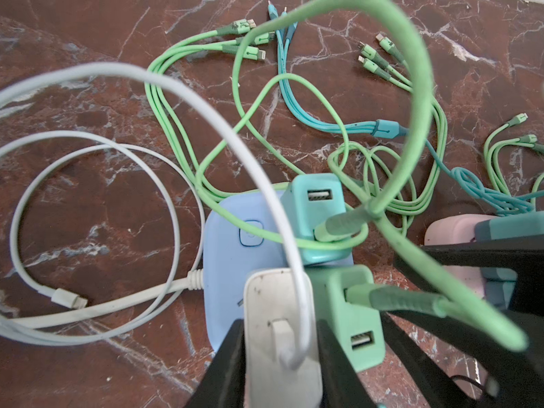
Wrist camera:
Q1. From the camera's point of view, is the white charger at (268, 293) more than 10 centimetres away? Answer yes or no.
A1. no

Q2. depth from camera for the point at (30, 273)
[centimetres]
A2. approx. 15.1 centimetres

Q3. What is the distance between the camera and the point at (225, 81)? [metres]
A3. approx. 0.205 metres

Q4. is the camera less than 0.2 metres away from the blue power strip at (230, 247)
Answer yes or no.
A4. yes

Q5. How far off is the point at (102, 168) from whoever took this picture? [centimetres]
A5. approx. 17.2 centimetres

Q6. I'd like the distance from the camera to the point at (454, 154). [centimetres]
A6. approx. 23.1 centimetres

